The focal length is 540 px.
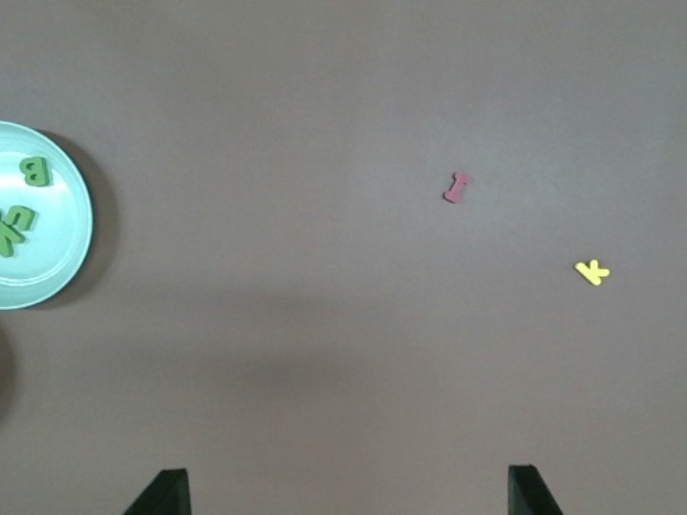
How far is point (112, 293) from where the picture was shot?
620 mm

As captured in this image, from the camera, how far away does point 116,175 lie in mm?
612

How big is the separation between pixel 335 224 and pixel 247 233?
0.319ft

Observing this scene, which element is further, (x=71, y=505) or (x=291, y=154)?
(x=71, y=505)

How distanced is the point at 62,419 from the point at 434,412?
1.394 ft

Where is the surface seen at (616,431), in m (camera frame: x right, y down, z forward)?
(0.312, 0.200, 0.585)

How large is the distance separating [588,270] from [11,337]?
648mm

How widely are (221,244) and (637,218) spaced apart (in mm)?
459

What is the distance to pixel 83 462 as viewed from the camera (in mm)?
634

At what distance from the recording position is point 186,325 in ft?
2.018

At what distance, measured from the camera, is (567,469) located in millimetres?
592

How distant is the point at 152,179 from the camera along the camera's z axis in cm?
60.9

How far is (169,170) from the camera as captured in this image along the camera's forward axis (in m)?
0.607

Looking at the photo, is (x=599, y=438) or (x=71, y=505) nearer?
(x=599, y=438)

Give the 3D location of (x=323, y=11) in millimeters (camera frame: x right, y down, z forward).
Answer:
(-21, -261, 585)

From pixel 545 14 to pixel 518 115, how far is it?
0.109m

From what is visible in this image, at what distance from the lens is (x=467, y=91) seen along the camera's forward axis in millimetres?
578

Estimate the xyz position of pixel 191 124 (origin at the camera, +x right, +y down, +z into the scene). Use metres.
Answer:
(-0.162, -0.143, 0.602)

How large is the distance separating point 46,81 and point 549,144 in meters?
0.547

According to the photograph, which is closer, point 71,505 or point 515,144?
point 515,144

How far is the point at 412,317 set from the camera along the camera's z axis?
0.596m
